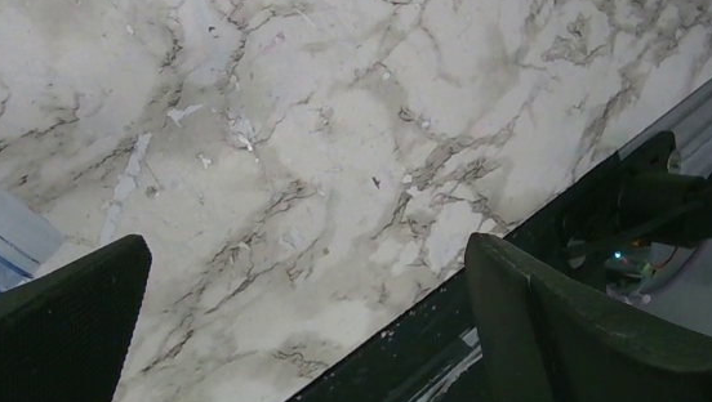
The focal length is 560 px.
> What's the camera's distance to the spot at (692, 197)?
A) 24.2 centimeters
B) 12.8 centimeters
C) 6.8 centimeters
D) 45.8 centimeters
D
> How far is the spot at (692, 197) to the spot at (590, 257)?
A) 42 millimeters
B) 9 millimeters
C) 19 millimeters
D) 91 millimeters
D
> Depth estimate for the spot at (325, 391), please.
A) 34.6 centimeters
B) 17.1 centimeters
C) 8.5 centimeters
A
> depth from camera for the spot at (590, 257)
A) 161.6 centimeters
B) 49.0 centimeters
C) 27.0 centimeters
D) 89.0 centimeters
B
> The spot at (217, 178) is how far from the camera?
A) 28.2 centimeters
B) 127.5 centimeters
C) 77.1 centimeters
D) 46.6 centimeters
A
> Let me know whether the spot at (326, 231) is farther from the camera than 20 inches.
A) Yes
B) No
B
